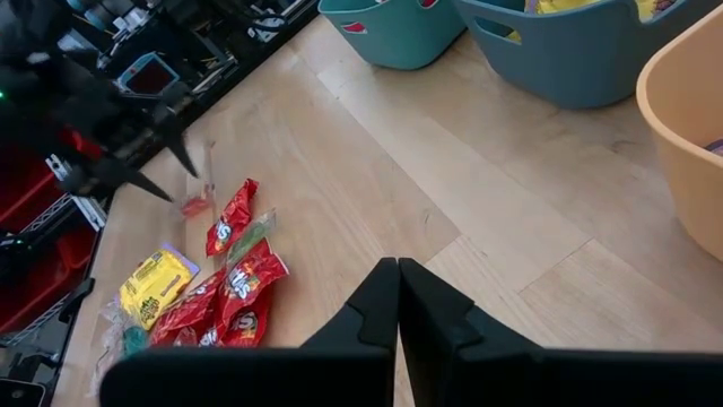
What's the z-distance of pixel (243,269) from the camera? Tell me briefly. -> From where the picture was taken, pixel (243,269) is about 30 centimeters away.
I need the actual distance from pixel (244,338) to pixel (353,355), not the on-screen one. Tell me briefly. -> Between pixel (244,338) and pixel (353,355), the distance is 26 centimeters.
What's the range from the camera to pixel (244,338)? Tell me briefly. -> The camera is separated from pixel (244,338) by 26 centimeters.
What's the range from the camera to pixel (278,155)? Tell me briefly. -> From the lens, pixel (278,155) is about 42 centimeters away.
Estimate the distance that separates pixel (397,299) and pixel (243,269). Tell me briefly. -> Measured in 3D, the distance from pixel (397,299) to pixel (243,269) is 25 centimeters.
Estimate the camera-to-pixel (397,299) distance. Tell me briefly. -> Pixel (397,299) is at a depth of 8 centimeters.
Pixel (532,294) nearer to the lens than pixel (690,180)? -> no
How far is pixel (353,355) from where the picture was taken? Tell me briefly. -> The depth of pixel (353,355) is 3 centimeters.
